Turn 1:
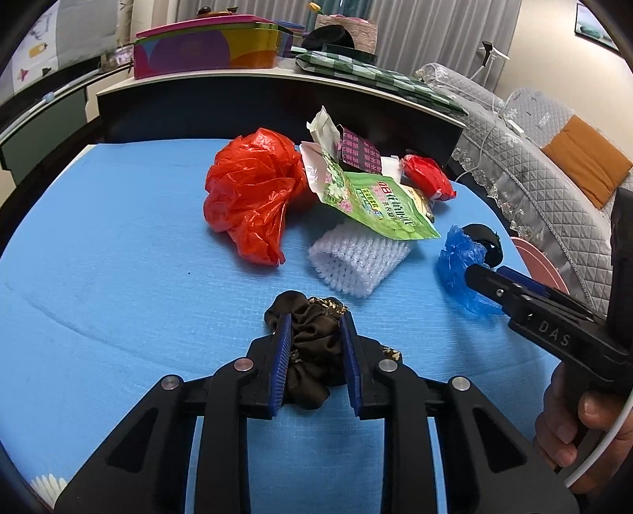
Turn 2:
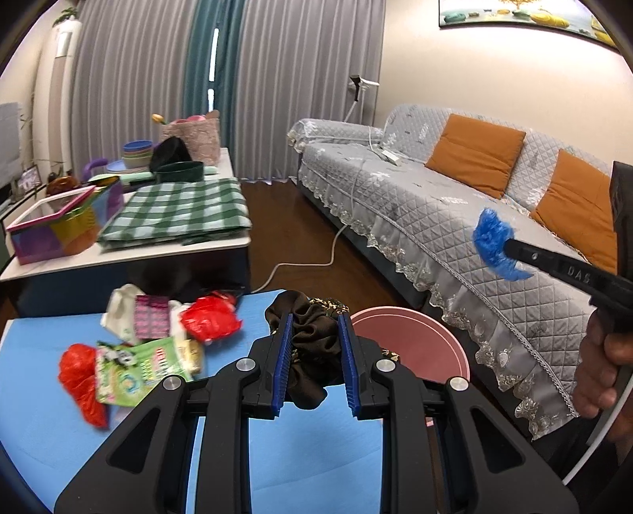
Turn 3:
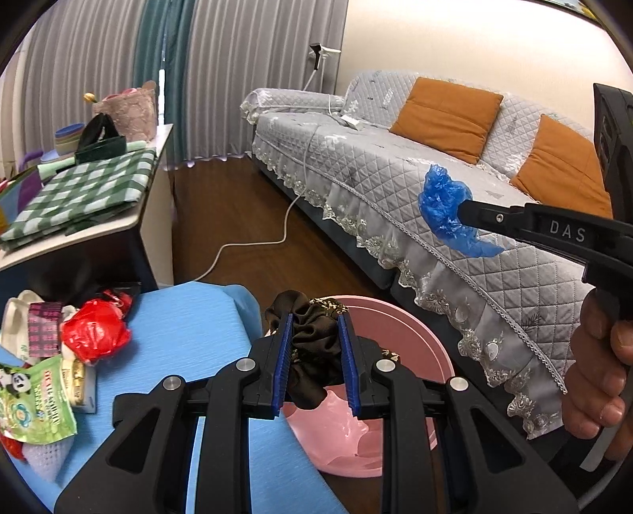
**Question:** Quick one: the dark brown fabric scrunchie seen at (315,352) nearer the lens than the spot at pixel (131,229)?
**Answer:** yes

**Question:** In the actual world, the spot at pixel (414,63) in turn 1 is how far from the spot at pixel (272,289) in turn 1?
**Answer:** 225.6 cm

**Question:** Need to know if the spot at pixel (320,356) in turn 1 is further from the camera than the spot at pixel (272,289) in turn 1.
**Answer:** no

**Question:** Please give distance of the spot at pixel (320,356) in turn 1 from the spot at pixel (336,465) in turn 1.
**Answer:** 7.1 cm

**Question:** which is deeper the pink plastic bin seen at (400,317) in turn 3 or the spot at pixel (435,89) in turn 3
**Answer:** the spot at pixel (435,89) in turn 3

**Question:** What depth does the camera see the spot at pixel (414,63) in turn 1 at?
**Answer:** 145.0 cm

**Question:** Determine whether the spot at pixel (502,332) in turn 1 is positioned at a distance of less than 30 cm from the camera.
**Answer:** yes

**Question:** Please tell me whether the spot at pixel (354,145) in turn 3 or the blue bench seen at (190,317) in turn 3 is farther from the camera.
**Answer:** the spot at pixel (354,145) in turn 3

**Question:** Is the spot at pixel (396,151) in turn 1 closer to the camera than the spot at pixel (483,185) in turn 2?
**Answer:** yes

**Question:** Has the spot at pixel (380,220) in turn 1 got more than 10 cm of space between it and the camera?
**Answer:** yes

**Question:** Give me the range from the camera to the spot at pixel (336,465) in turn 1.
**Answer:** 9.9 cm

